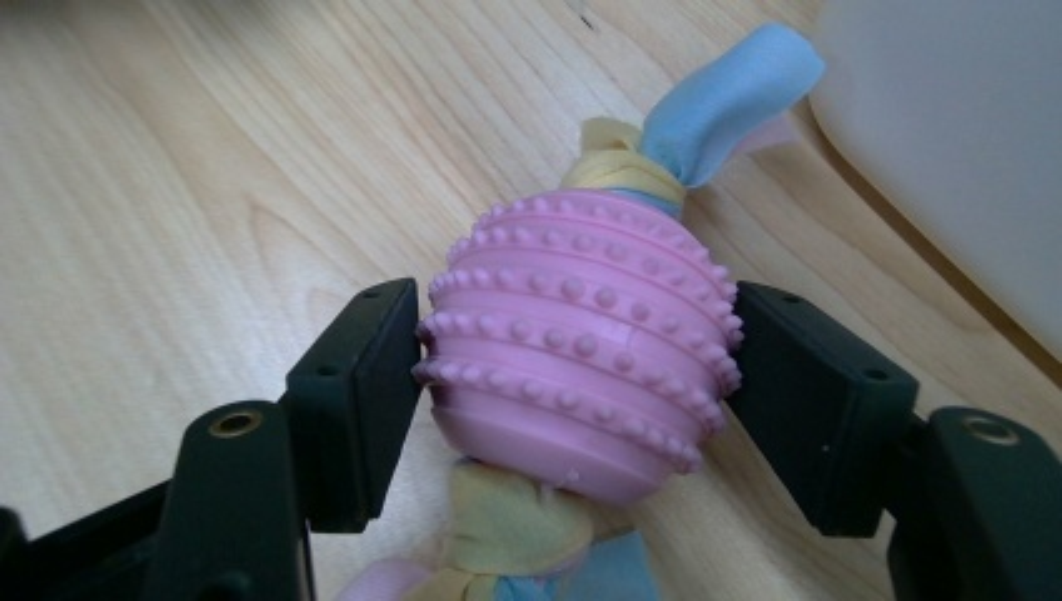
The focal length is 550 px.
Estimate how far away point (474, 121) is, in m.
0.15
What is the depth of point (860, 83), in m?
0.12
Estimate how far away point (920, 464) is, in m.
0.07
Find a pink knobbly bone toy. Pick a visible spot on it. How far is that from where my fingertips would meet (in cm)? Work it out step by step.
Where the fingertips would meet: at (573, 332), depth ~ 11.2 cm
Pink knobbly bone toy: at (579, 331), depth ~ 7.5 cm
Ahead = object depth - fingertip depth = 7.5 - 11.2 = -3.7 cm
Right of the fingertips ~ -0.2 cm
Down from the fingertips ~ -0.2 cm
Straight-line distance = sqrt(ahead**2 + right**2 + down**2) = sqrt((-3.7)**2 + (-0.2)**2 + (-0.2)**2) = 3.7 cm
